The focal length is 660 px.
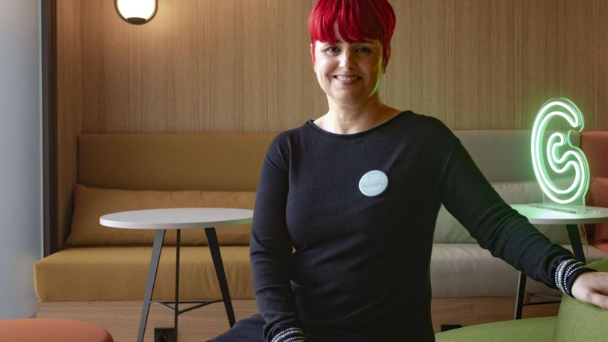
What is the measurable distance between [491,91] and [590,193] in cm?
88

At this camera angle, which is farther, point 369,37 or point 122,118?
point 122,118

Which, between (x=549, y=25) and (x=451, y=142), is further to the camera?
(x=549, y=25)

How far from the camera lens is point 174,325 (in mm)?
3091

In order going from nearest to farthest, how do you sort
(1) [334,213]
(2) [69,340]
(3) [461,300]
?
(1) [334,213] → (2) [69,340] → (3) [461,300]

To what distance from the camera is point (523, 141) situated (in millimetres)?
3999

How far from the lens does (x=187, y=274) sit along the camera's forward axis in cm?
332

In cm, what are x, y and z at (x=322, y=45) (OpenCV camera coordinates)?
(4, -26, 137)

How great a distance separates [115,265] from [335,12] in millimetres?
2356

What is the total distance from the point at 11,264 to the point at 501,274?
97.9 inches

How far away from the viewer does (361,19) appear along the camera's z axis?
1.32 metres

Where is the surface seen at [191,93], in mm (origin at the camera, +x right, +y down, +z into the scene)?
(-709, -491, 4222)

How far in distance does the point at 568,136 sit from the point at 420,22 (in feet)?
4.62

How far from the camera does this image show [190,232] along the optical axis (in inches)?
147

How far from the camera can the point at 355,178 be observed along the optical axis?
1.35m

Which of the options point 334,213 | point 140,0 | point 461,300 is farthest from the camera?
point 140,0

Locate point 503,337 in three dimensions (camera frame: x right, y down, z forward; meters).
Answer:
(0.54, 0.45, 1.76)

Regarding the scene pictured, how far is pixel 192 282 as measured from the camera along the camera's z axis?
332 cm

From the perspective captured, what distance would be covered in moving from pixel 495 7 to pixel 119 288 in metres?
2.80

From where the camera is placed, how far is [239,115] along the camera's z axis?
421 cm

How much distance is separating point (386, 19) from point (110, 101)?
3.20 metres

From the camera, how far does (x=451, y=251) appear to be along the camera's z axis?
3.42m
